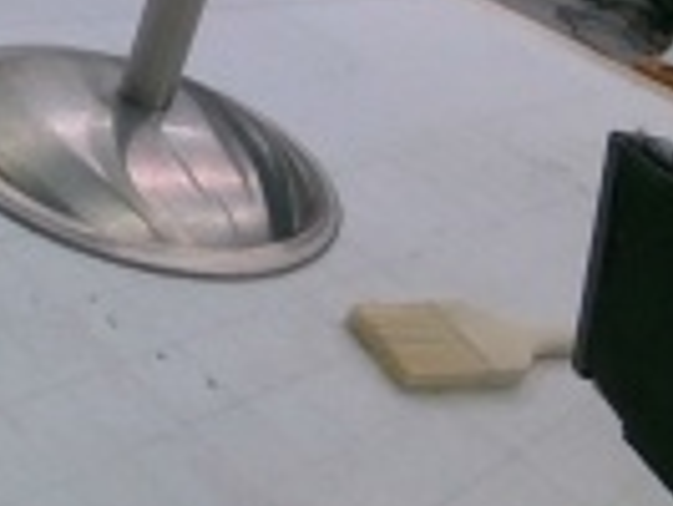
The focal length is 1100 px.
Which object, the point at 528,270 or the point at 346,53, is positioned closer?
the point at 528,270

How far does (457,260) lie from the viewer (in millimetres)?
397

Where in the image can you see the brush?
(447, 346)

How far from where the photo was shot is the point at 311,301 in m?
0.338

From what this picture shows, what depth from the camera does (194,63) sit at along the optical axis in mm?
463

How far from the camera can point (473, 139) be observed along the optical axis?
0.506 m

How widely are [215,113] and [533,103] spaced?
0.737 feet

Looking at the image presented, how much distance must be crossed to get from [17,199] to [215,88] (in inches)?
6.02

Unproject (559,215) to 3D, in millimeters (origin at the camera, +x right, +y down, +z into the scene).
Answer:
(83, -16, 464)

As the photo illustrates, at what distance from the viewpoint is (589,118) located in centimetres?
58.7

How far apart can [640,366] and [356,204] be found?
301mm

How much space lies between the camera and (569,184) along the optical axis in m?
0.498

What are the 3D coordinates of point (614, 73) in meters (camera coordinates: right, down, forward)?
(0.155, -0.105, 0.684)

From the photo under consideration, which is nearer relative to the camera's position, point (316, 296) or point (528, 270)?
point (316, 296)

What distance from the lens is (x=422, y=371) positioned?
1.049 ft

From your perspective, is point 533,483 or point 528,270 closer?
point 533,483

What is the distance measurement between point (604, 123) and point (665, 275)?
1.654 feet

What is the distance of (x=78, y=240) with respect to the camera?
31.0 cm
